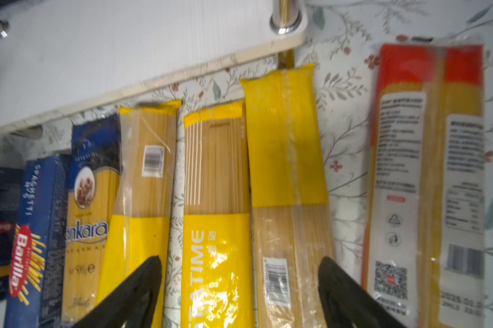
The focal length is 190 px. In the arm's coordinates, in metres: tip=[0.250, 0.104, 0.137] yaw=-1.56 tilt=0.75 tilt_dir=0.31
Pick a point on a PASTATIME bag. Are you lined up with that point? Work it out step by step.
PASTATIME bag: at (213, 177)
Going straight down, the gripper lands at: (264, 238)
Offset right in the image ≈ -0.058 m
Offset up in the image ≈ 0.063 m
Image right, in the arm's axes = (cos(yaw), sin(yaw)) = (cos(-1.56), sin(-1.56)) = (0.011, -1.000)
Image up, in the arm's axes = (-sin(yaw), cos(yaw)) = (1.000, 0.011)
Move = offset right × image right + offset up × image up = -0.058 × (0.011, -1.000) + 0.063 × (1.000, 0.011) = (0.062, 0.059) m
Target = tip + move = (0.250, 0.104) + (0.062, 0.059) = (0.312, 0.163) m
Distance to move = √(0.062² + 0.059²) = 0.086 m
Lined up (within 0.02 m)? 0.086 ≥ 0.02, so no
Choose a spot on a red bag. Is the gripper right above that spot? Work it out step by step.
Red bag: at (426, 177)
Going straight down, the gripper lands at: (264, 238)
Offset right in the image ≈ 0.146 m
Offset up in the image ≈ 0.052 m
Image right, in the arm's axes = (cos(yaw), sin(yaw)) = (cos(-1.56), sin(-1.56)) = (0.011, -1.000)
Image up, in the arm's axes = (-sin(yaw), cos(yaw)) = (1.000, 0.011)
Move = offset right × image right + offset up × image up = 0.146 × (0.011, -1.000) + 0.052 × (1.000, 0.011) = (0.054, -0.145) m
Target = tip + move = (0.250, 0.104) + (0.054, -0.145) = (0.304, -0.041) m
Distance to move = √(0.054² + (-0.145)²) = 0.155 m
Lined up (within 0.02 m)? 0.155 ≥ 0.02, so no
